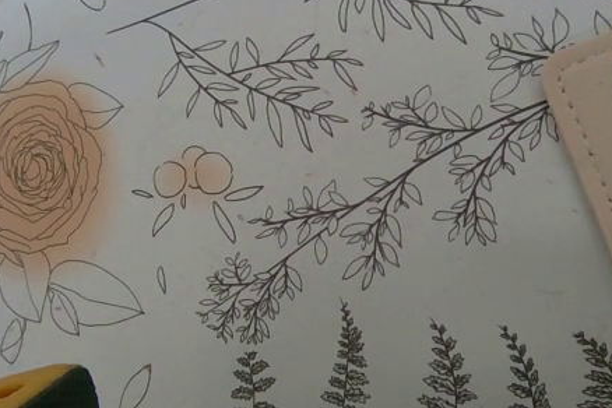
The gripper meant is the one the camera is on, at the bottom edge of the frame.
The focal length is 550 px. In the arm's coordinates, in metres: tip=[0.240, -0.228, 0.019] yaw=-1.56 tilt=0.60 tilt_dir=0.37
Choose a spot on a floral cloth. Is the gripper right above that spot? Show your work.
Floral cloth: pixel (324, 59)
Where the gripper would land: (375, 372)
Offset right in the image ≈ -0.009 m
Offset up in the image ≈ 0.062 m
Image right, in the arm's axes = (cos(yaw), sin(yaw)) = (cos(-1.56), sin(-1.56)) = (0.011, -1.000)
Image up, in the arm's axes = (-sin(yaw), cos(yaw)) = (1.000, 0.011)
Move = offset right * image right + offset up * image up = -0.009 * (0.011, -1.000) + 0.062 * (1.000, 0.011) = (0.062, 0.010) m
Target = tip + move = (0.240, -0.228) + (0.062, 0.010) = (0.302, -0.218) m
Length of the move = sqrt(0.062^2 + 0.010^2) = 0.063 m
Lined up (within 0.02 m)? 0.063 >= 0.02, so no
